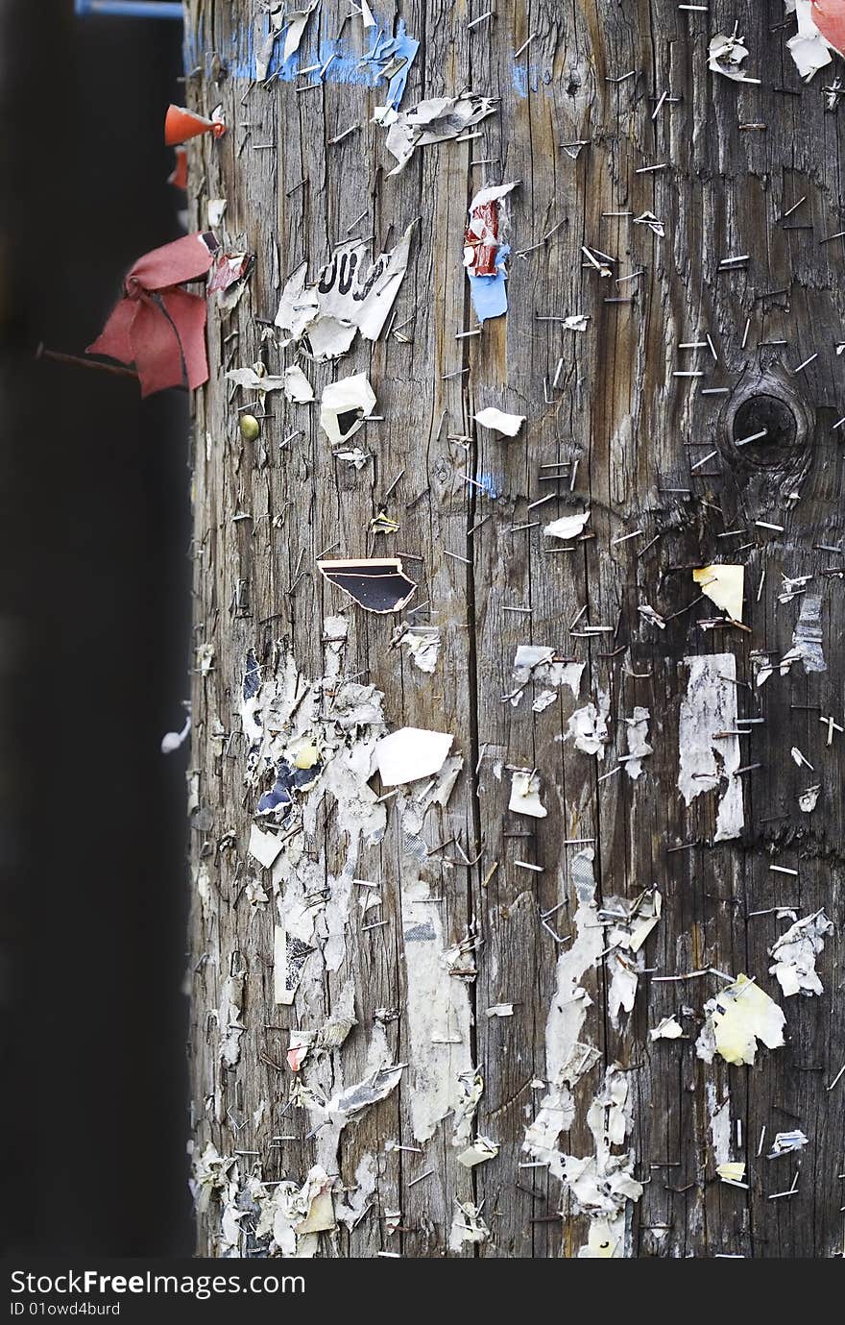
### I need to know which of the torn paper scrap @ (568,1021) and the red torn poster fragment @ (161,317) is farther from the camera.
the red torn poster fragment

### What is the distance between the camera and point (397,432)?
about 56.3 cm

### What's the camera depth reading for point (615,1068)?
about 54.0 cm

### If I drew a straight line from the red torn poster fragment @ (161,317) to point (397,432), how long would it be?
about 14.2 cm

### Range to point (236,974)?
about 59.7 cm

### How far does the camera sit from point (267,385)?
about 59.1 cm

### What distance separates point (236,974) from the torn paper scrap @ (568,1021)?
about 14.1 cm

